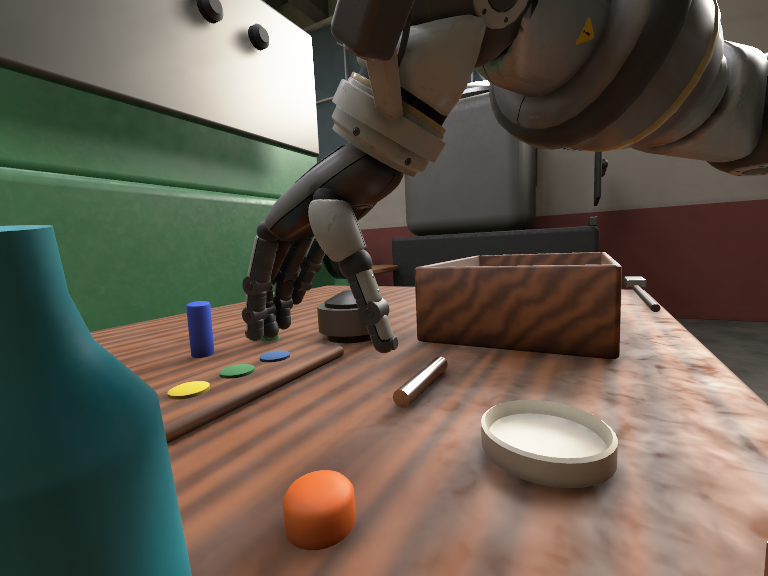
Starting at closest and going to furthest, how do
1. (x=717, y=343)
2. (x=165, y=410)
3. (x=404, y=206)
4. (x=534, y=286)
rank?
(x=165, y=410), (x=534, y=286), (x=717, y=343), (x=404, y=206)

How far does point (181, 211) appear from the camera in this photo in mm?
1476

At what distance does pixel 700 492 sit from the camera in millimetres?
238

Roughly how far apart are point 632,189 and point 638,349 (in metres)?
4.760

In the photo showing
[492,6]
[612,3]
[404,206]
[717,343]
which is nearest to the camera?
[492,6]

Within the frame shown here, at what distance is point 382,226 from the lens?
600.1 cm

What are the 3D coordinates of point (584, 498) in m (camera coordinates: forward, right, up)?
(0.237, 0.131, -0.138)

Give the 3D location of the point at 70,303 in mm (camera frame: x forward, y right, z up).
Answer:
(130, -112, -6)

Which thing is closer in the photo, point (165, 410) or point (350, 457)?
point (350, 457)

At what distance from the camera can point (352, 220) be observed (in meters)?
0.201

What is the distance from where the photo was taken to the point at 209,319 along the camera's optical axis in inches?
23.70

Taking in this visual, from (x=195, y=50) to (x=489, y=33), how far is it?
1721mm

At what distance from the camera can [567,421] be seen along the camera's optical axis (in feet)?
1.058

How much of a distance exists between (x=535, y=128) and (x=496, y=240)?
11.804 feet

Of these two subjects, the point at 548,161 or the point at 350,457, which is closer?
the point at 350,457

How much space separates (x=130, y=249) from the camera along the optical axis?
131.2cm

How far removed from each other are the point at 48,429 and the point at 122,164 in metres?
1.678

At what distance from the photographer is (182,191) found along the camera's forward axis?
148.8 centimetres

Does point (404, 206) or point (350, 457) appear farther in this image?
point (404, 206)

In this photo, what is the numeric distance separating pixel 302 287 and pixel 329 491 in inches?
5.48

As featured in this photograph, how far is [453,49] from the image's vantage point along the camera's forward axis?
0.521ft

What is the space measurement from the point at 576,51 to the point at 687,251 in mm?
5183

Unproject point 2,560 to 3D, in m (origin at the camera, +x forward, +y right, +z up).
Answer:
(0.112, -0.117, -0.084)
